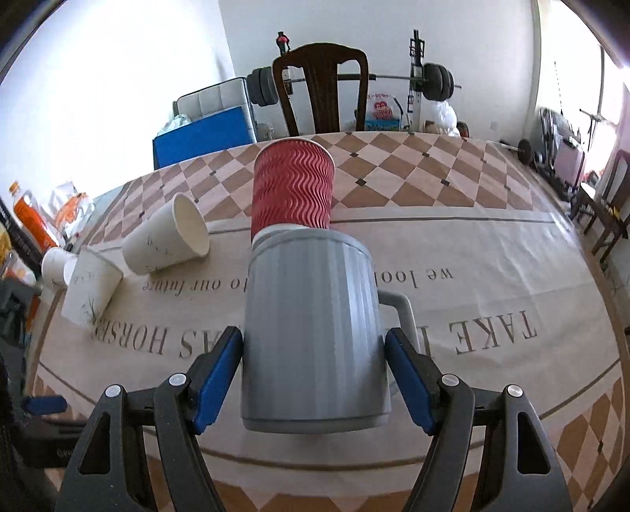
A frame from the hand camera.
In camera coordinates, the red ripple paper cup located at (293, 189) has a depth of 196 mm.
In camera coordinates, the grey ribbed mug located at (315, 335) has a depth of 93 mm.
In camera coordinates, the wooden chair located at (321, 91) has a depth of 884 mm.
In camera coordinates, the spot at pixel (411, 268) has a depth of 213 mm.
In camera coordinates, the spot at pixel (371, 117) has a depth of 1541 mm.
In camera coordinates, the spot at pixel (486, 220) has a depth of 240 mm.
